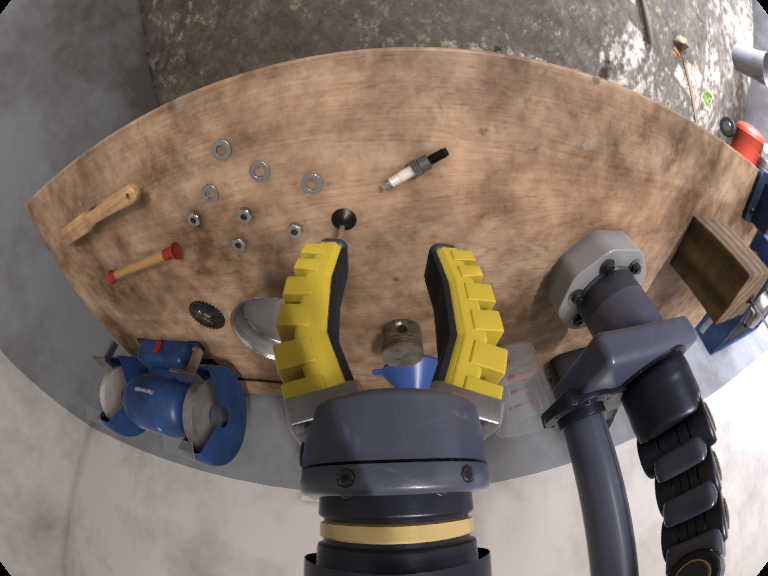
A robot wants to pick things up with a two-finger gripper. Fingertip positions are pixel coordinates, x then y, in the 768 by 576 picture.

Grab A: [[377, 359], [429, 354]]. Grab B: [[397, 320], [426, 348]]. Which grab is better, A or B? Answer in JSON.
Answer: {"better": "B", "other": "misses"}

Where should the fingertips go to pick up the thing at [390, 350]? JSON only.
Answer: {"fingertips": [[374, 340], [428, 337]]}

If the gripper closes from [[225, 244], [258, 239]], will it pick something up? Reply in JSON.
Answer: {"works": true}

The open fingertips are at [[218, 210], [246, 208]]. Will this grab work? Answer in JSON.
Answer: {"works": false, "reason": "misses"}

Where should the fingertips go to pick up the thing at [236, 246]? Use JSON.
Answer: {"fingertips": [[227, 242], [254, 242]]}

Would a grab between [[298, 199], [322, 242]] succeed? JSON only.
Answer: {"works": false, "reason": "misses"}

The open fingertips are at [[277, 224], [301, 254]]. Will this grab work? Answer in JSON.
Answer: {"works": false, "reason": "slips"}

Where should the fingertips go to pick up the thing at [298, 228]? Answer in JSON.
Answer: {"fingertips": [[286, 212], [303, 243]]}

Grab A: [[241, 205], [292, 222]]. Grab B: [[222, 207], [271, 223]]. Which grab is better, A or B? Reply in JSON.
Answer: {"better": "B", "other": "slips"}

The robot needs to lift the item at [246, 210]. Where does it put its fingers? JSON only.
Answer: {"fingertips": [[232, 203], [260, 224]]}

